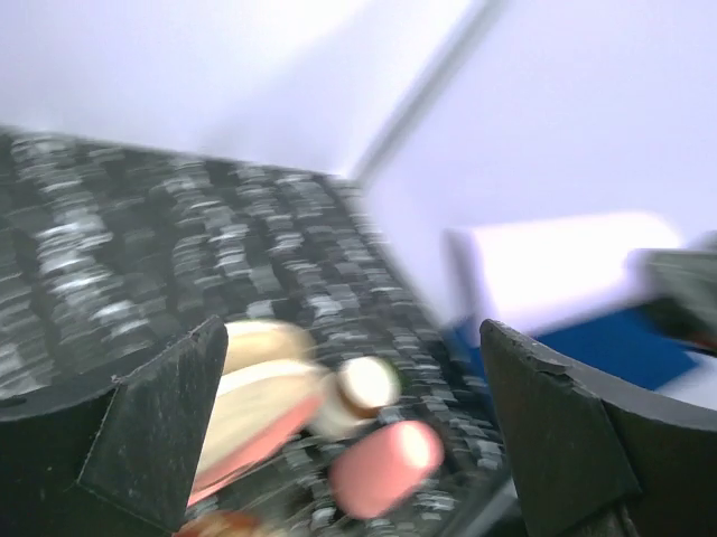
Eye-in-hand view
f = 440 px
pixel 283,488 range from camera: 48 centimetres.
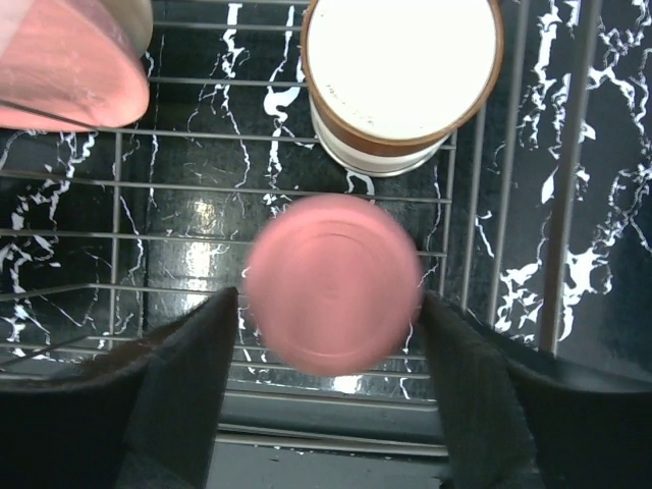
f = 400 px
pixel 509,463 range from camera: 8 centimetres.
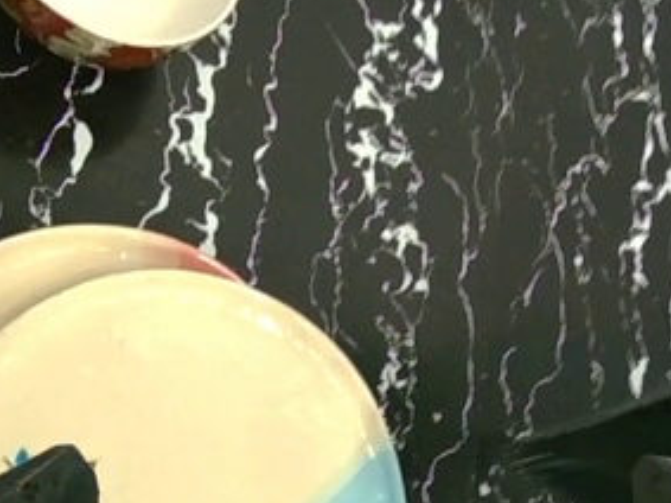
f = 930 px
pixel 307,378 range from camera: 44 centimetres.
